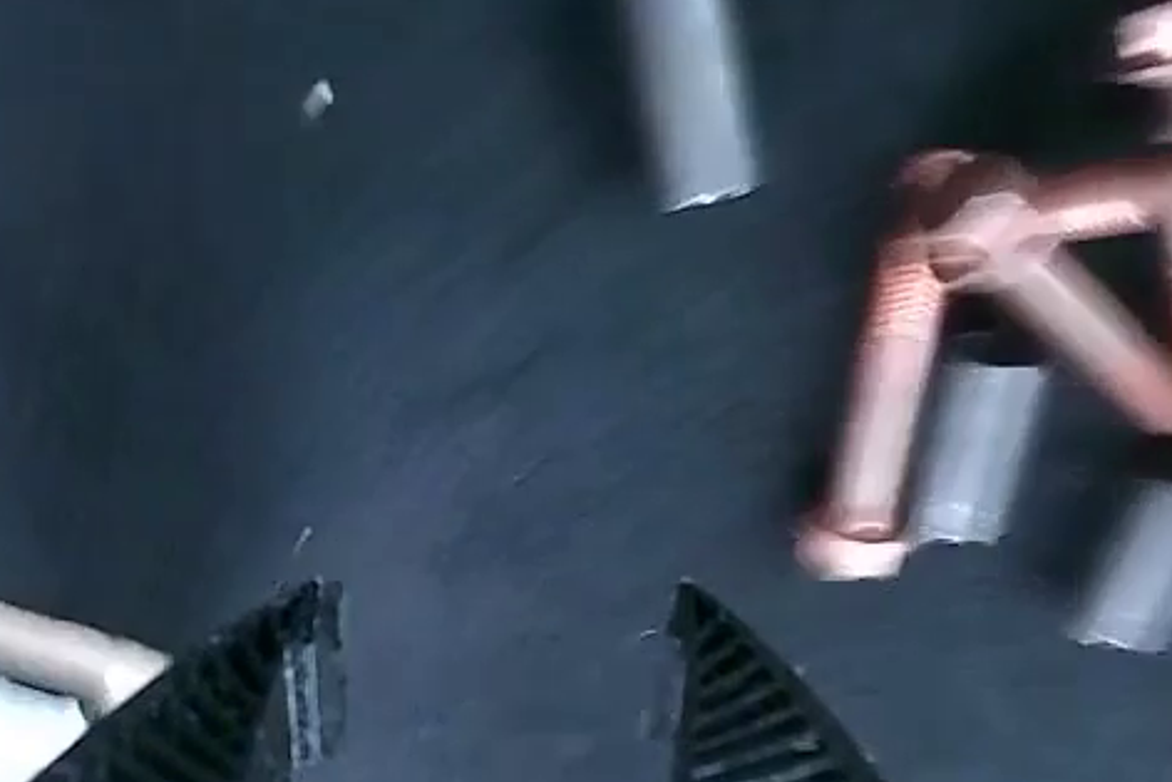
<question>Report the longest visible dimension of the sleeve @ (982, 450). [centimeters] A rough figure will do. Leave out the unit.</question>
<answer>3</answer>
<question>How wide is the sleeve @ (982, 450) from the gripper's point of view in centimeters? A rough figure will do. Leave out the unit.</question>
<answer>2</answer>
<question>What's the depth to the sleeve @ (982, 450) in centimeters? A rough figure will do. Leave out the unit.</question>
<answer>20</answer>
